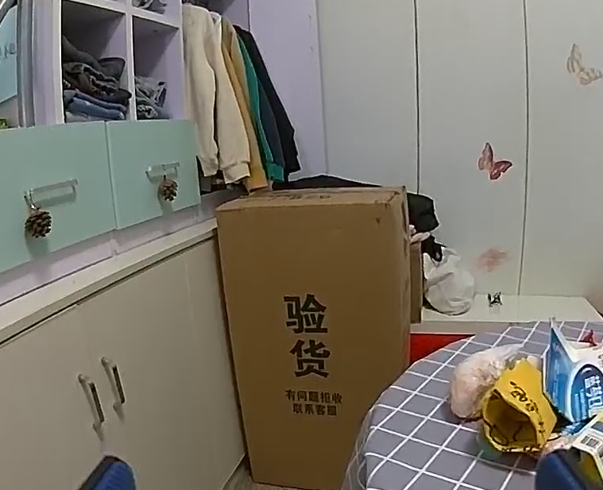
**Estimate how far from the lens point column 202, row 267 is.
[a] 118.2 centimeters
[b] 433.3 centimeters
[c] 61.7 centimeters
[d] 226.3 centimeters**
[a]

**Which one is more distant from the lens: point column 152, row 106 or point column 167, row 438?
[a] point column 167, row 438
[b] point column 152, row 106**
[b]

**How far is point column 597, row 93 from me, looking through this camera?
[a] 79.0 centimeters
[b] 148.0 centimeters**
[b]

**Depth of point column 236, row 397 from the viewer?
[a] 87.4 centimeters
[b] 133.3 centimeters
[c] 310.5 centimeters
[d] 203.5 centimeters**
[b]

**Point column 148, row 364: more than 70 centimeters from the lens or not?
[a] No
[b] Yes**
[b]

**Can you tell how far point column 384, row 280 is from the camera?
[a] 66.1 centimeters
[b] 112.6 centimeters**
[b]

